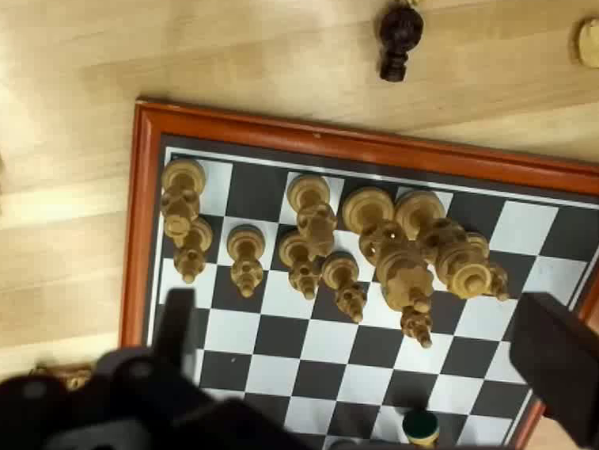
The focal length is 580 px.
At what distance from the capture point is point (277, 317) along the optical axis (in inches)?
17.75

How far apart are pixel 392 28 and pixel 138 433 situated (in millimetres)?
330

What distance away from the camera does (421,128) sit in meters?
0.422

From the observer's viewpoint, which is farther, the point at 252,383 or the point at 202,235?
the point at 252,383

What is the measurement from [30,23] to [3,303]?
0.217 meters

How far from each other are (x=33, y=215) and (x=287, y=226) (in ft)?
0.618

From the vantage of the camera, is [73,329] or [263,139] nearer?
[263,139]

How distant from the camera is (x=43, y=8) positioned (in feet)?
1.184

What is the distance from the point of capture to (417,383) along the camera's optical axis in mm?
493

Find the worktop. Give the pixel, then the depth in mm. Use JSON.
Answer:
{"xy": [59, 66], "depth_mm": 376}

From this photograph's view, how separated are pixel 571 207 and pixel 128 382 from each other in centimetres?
40.5

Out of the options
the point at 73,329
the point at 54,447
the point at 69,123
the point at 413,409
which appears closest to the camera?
the point at 54,447

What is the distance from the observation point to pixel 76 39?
37.0cm

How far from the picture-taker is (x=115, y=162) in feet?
1.334

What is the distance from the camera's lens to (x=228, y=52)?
0.385 meters

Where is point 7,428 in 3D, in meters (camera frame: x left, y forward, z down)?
(0.048, 0.090, 0.033)

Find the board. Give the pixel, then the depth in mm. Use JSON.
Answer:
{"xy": [399, 151], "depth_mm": 412}

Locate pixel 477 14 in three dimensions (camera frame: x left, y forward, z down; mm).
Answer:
(-114, 394, -136)

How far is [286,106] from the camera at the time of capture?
40.4 cm
